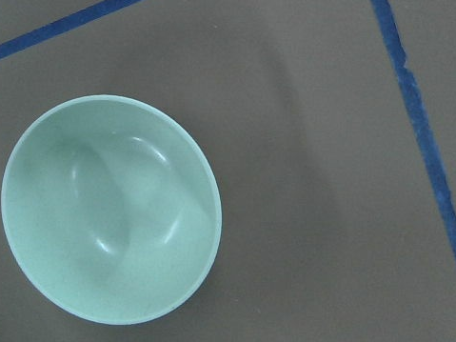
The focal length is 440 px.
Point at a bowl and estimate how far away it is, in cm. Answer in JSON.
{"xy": [110, 199], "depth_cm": 30.2}
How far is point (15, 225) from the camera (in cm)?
27.8
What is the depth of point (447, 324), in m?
0.272
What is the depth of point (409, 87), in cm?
26.8
